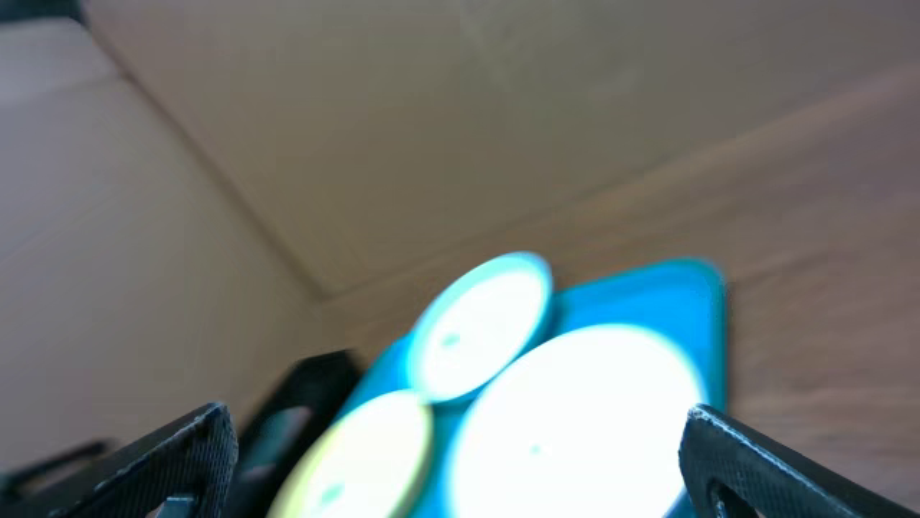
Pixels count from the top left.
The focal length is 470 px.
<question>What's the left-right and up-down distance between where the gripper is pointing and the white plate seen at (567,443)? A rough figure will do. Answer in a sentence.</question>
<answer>Move the gripper 76 mm right and 179 mm down.</answer>
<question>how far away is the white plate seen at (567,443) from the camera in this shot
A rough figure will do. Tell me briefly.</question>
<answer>About 321 mm.</answer>
